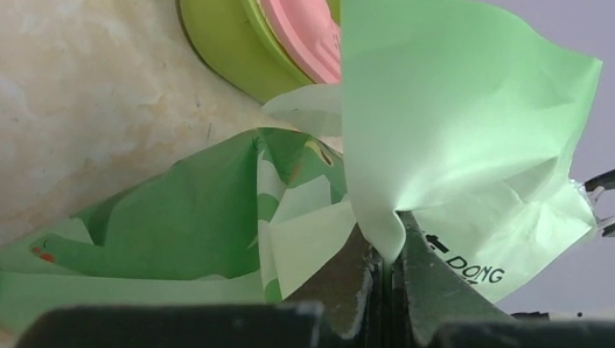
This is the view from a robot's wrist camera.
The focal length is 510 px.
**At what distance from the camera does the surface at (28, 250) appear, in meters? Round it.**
0.25 m

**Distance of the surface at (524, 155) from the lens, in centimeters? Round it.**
13 cm

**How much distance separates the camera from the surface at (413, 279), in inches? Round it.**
3 in

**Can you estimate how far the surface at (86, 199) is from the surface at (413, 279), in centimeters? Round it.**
25 cm

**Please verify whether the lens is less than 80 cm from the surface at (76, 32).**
yes

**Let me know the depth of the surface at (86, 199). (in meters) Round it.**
0.30 m

